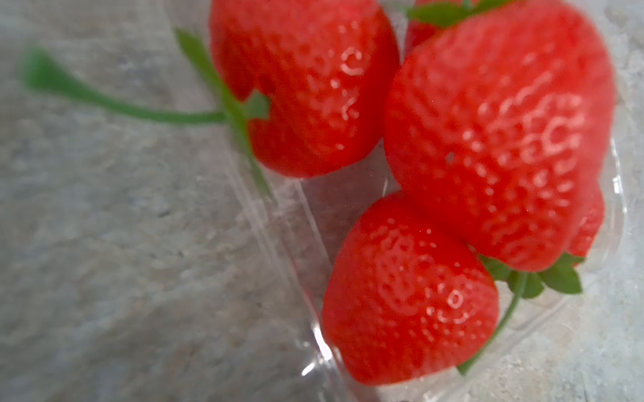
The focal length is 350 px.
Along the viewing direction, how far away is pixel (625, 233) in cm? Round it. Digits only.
14
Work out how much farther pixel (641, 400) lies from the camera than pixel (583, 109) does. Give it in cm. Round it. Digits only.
8
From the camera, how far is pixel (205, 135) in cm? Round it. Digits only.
9
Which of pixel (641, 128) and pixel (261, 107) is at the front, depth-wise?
pixel (261, 107)
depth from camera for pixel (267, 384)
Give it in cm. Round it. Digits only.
9
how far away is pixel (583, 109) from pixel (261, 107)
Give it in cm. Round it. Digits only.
6
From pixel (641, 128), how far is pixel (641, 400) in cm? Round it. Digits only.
12
